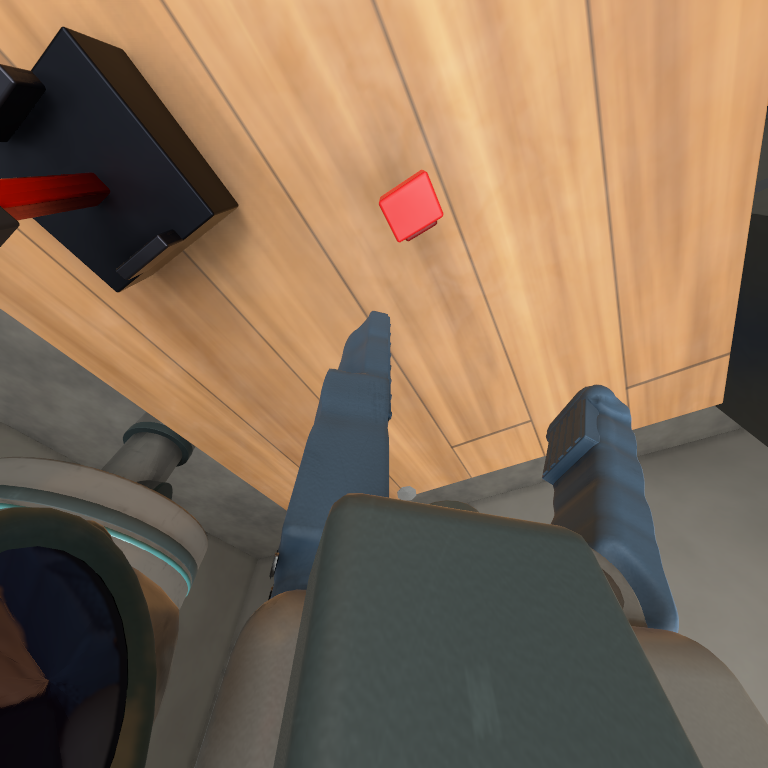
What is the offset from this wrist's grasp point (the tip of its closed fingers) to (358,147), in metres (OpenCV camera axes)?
(-0.020, -0.170, 0.092)

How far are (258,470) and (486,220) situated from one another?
483 mm

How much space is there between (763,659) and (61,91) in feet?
6.766

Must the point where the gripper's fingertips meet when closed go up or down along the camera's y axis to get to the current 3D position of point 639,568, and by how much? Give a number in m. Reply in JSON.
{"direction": "down", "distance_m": 0.063}

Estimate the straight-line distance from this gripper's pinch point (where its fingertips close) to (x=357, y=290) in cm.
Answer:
18.3

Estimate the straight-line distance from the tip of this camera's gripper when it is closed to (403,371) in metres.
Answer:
0.228

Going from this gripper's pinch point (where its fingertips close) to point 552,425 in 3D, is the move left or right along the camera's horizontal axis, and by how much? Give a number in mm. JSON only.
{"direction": "right", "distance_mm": 84}

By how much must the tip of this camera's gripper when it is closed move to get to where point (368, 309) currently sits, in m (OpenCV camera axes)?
(-0.016, -0.061, 0.176)

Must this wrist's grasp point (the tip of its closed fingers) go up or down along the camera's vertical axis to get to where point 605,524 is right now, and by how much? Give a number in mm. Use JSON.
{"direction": "down", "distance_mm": 57}

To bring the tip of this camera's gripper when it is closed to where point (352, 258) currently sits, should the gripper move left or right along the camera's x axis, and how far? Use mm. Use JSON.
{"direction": "left", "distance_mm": 30}

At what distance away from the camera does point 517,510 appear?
1775 millimetres

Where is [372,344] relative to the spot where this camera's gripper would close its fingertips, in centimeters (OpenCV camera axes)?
(-0.4, 0.5, -3.6)

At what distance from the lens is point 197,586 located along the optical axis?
206.9 centimetres

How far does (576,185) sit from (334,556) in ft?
1.107

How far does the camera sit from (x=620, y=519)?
8.0 cm

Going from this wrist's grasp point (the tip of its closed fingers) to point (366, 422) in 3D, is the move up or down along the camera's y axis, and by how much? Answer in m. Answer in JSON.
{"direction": "down", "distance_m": 0.030}

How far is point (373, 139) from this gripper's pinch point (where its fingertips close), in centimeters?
19.5

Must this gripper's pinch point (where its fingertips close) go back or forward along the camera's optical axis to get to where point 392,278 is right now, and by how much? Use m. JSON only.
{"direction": "forward", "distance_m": 0.156}

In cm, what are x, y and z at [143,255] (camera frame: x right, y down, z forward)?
(-18.3, -9.8, 22.8)

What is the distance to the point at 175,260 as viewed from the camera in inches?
11.71
